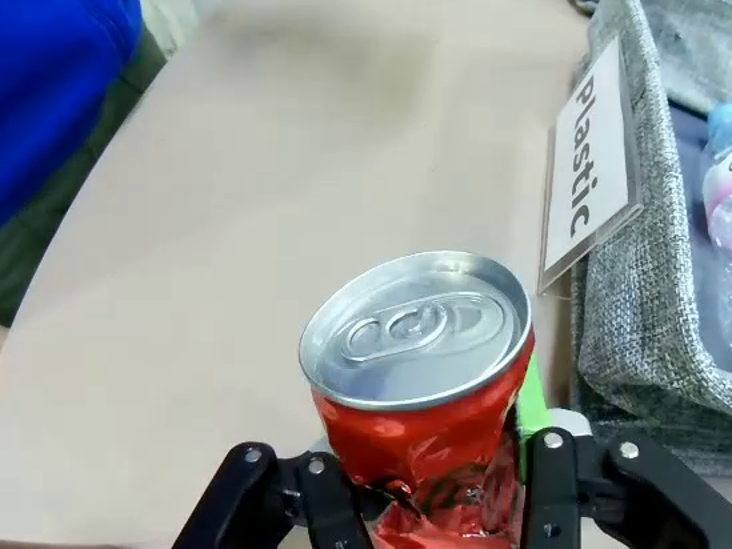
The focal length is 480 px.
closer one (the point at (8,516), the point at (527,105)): the point at (8,516)
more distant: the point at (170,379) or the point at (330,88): the point at (330,88)
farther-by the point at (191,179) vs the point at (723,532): 22.4 cm
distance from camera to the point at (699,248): 22.4 cm
